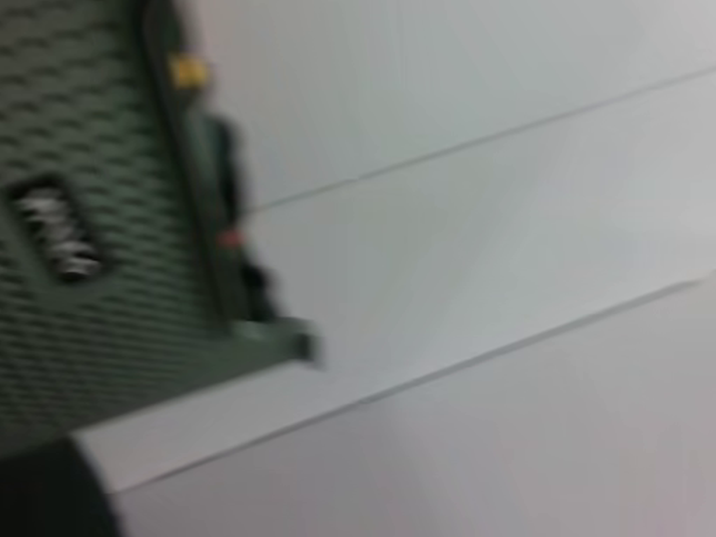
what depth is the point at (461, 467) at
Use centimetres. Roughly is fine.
approximately 97 cm
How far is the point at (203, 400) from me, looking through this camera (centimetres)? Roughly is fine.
approximately 87 cm
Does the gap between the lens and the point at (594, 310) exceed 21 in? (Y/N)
Y
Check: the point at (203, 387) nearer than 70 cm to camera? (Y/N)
Y
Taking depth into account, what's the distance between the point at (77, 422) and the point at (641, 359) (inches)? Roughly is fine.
approximately 32 in
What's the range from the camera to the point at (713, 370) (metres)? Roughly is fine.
approximately 1.05 m
